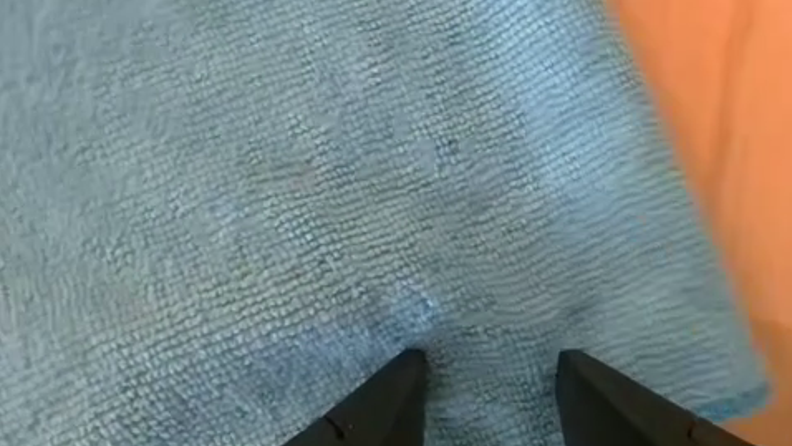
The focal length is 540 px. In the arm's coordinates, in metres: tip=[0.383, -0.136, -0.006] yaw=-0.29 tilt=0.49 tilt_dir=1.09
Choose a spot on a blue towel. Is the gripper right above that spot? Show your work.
Blue towel: pixel (272, 179)
Going straight down, the gripper lands at: (499, 376)
Error right in the picture ≈ -0.046 m
Error up in the picture ≈ 0.040 m
Picture right, in the arm's axes = (cos(yaw), sin(yaw)) = (cos(-0.29), sin(-0.29)) = (0.958, -0.286)
Picture up, in the arm's axes = (-sin(yaw), cos(yaw)) = (0.286, 0.958)
Move = error right × picture right + error up × picture up = -0.046 × (0.958, -0.286) + 0.040 × (0.286, 0.958) = (-0.033, 0.051) m
Goal = tip + move = (0.383, -0.136) + (-0.033, 0.051) = (0.350, -0.085) m
Length of the move = √((-0.033)² + 0.051²) = 0.061 m
Lined up (within 0.02 m)? 0.061 ≥ 0.02, so no
